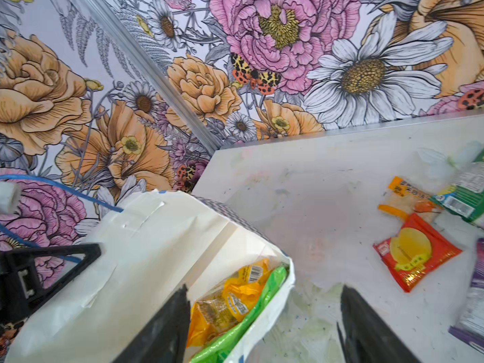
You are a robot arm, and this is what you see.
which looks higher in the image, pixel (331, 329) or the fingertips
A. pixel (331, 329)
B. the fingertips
B
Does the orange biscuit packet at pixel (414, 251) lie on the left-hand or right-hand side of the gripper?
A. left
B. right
B
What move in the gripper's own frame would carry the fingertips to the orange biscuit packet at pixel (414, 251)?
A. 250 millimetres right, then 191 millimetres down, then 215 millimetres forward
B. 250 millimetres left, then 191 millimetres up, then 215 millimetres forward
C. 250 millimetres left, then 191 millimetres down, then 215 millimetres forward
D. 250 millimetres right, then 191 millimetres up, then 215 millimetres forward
A
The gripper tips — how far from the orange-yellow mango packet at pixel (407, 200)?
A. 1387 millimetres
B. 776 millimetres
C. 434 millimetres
C
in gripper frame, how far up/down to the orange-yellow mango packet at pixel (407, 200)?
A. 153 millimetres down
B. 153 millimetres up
A
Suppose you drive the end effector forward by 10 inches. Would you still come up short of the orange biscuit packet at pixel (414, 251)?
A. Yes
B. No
B
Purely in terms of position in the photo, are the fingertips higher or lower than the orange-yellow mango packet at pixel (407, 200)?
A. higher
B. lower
B
